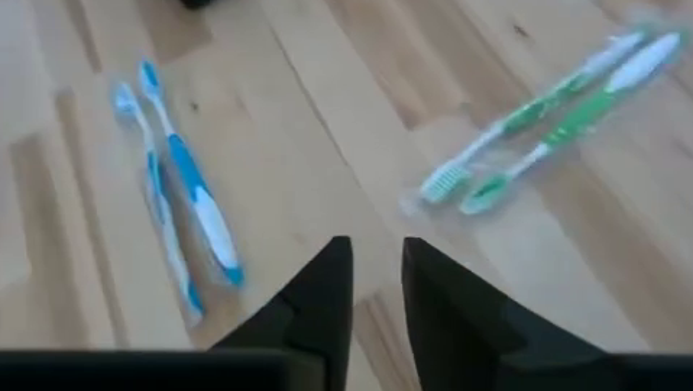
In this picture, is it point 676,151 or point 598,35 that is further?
point 598,35

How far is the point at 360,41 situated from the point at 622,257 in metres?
0.215

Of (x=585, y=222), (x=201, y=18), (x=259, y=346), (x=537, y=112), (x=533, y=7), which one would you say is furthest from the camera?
(x=201, y=18)

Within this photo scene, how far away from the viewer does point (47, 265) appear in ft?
1.008

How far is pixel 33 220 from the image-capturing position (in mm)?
321

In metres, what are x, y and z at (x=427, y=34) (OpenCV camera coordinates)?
(0.057, -0.114, 0.328)

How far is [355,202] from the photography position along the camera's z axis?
0.960 ft

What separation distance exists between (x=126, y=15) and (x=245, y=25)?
4.28 inches

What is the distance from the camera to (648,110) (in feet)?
0.936

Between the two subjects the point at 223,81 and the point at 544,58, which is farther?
the point at 223,81

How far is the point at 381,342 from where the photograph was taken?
0.263 meters

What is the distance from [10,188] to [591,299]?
0.390 meters

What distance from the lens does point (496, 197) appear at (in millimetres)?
272

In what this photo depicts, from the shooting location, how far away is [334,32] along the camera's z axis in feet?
1.115

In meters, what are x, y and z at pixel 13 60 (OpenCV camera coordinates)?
(-0.280, -0.114, 0.378)

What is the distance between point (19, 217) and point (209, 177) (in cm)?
14.2

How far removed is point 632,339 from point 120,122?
1.155ft

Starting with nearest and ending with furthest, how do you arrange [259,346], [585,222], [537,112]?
1. [259,346]
2. [585,222]
3. [537,112]

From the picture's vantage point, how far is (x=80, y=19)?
1.254 ft

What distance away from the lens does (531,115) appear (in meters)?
0.290

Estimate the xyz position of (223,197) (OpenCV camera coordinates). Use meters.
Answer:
(-0.081, 0.001, 0.307)

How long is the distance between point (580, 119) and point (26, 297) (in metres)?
0.370

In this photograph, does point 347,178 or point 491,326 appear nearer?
point 491,326
